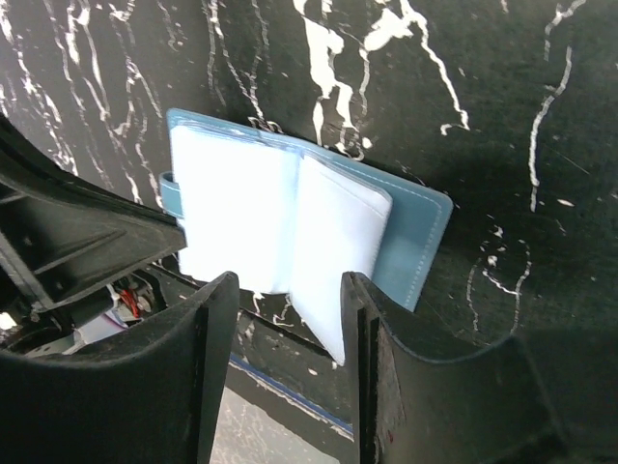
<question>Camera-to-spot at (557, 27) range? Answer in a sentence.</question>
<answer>Its depth is about 11.3 centimetres.</answer>
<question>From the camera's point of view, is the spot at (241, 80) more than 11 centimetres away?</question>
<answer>yes</answer>
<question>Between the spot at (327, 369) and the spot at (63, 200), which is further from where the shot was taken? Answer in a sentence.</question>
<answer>The spot at (327, 369) is the more distant one.</answer>
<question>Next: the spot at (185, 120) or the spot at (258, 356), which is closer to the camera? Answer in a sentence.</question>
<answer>The spot at (185, 120) is closer to the camera.</answer>
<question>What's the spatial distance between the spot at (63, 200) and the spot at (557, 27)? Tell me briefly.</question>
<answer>21.8 centimetres or so.</answer>
